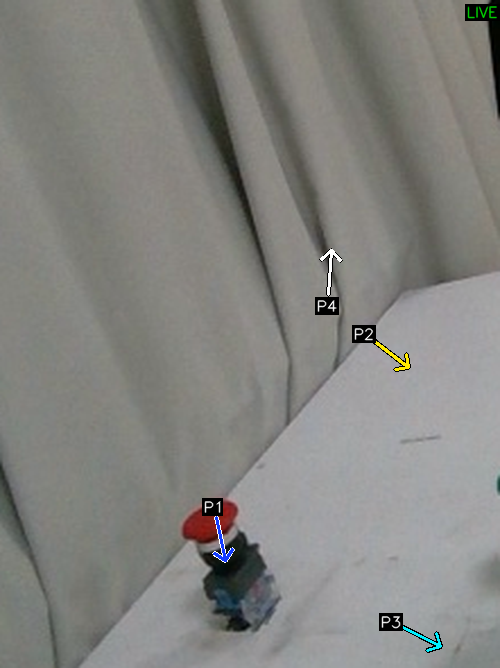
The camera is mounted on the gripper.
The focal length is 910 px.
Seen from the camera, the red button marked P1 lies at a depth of 56.8 centimeters.
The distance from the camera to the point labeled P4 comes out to 91.1 centimeters.
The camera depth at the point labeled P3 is 48.9 centimeters.
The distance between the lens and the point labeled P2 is 85.2 centimeters.
